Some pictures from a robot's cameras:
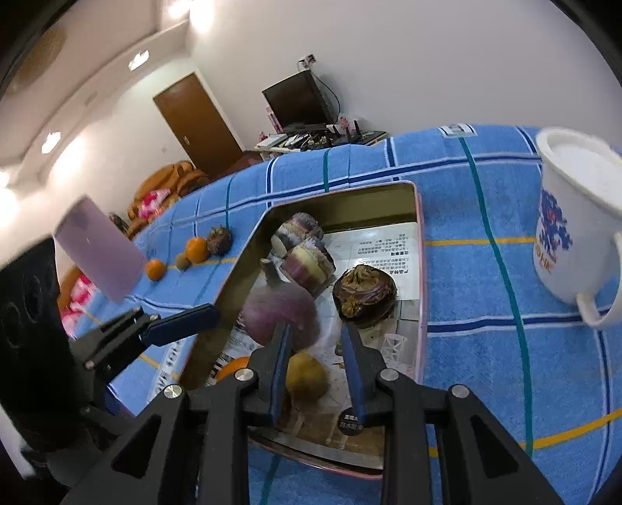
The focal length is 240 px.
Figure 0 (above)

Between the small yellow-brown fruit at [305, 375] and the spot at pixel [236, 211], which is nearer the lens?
small yellow-brown fruit at [305, 375]
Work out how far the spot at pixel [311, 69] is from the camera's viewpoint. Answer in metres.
1.192
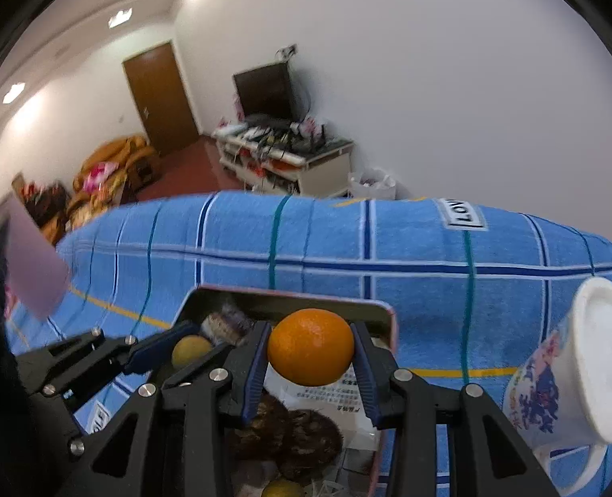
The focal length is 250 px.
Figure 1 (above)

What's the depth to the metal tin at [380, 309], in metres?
0.142
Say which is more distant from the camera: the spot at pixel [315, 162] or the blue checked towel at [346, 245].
spot at pixel [315, 162]
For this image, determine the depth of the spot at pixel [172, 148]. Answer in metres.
3.561
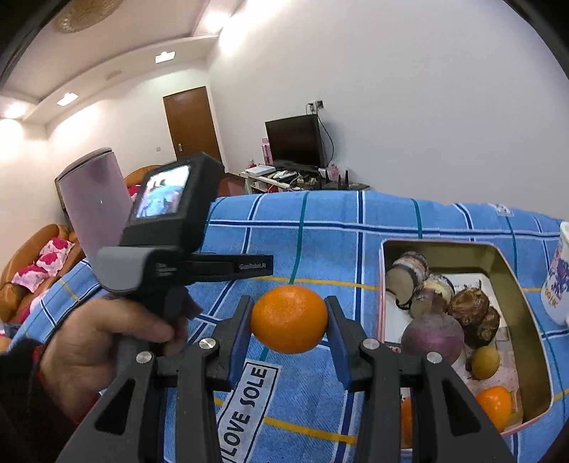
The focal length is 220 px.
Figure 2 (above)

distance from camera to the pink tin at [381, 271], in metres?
0.185
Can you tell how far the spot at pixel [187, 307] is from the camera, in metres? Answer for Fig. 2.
0.132
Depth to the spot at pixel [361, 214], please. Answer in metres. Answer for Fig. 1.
0.192
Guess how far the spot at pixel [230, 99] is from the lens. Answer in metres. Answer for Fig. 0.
2.793
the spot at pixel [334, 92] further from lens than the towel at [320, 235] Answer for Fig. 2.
Yes
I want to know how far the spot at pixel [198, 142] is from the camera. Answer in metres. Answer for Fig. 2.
3.730
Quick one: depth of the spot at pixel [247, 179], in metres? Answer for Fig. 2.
2.472
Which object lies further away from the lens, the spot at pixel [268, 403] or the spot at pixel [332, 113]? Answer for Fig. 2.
spot at pixel [332, 113]
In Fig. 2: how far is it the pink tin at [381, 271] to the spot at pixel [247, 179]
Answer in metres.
2.484
